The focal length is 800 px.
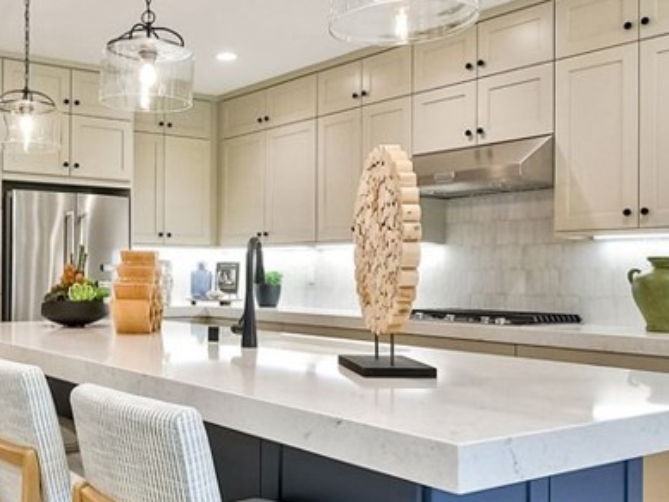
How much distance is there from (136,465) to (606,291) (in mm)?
3276

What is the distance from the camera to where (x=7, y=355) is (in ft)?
7.86

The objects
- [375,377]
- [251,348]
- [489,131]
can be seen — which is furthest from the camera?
[489,131]

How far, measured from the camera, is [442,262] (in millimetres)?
4977

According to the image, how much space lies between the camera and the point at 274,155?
18.5 feet

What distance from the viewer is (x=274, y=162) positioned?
5643 millimetres

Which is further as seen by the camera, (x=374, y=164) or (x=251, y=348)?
(x=251, y=348)

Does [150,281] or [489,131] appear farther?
[489,131]

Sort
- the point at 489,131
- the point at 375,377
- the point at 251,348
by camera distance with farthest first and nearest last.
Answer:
the point at 489,131
the point at 251,348
the point at 375,377

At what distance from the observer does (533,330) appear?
374cm

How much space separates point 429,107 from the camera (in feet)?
15.2

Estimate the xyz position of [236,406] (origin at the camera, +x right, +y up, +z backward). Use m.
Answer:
(-0.20, -0.31, -1.56)

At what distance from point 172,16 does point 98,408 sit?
3.21 metres

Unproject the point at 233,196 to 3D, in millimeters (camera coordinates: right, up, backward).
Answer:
(-792, 403, -5982)

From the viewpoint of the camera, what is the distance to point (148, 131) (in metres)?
5.66

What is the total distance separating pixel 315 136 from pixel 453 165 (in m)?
1.22

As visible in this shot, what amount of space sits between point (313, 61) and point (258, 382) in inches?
150

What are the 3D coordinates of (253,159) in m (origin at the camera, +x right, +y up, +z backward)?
(-0.62, 0.66, -5.81)

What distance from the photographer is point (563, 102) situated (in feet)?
13.4

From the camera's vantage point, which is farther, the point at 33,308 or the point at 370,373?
the point at 33,308

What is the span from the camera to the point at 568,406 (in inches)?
62.3

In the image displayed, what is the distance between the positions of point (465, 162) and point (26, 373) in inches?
118

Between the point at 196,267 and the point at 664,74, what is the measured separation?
11.7 ft
